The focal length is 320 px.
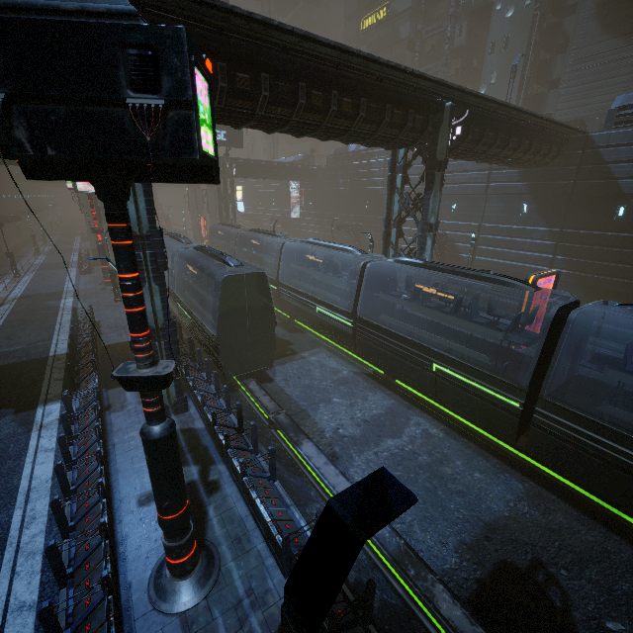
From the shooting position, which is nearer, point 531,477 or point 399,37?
point 531,477

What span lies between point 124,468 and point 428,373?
36.6ft

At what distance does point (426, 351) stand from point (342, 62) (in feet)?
36.0

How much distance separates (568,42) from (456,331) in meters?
37.5

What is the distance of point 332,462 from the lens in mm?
10273

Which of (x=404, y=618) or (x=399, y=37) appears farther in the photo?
(x=399, y=37)

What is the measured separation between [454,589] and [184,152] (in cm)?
1051

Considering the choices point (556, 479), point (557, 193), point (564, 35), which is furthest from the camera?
point (564, 35)

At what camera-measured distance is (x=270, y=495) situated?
817cm

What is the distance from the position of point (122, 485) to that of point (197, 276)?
10414mm

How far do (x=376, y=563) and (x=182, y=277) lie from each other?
56.4 ft

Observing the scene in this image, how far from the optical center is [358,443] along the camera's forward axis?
12.1m

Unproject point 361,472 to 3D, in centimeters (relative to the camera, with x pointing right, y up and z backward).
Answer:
(154, -533, -1083)

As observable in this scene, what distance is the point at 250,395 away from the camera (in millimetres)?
13859

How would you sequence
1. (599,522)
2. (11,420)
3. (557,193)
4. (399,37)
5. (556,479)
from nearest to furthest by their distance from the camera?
1. (599,522)
2. (556,479)
3. (11,420)
4. (557,193)
5. (399,37)

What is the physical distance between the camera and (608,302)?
21.4 metres

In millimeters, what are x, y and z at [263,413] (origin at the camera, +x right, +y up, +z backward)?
(-2232, -4110, -13352)

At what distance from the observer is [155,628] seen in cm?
596

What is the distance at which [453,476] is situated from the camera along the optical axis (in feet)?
35.2

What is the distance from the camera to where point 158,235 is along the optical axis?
9.70 m

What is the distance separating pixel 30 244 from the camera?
51281mm

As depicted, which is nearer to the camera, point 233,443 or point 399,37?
point 233,443

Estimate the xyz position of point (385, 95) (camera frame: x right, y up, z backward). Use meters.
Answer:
(2.65, 8.52, -12.20)
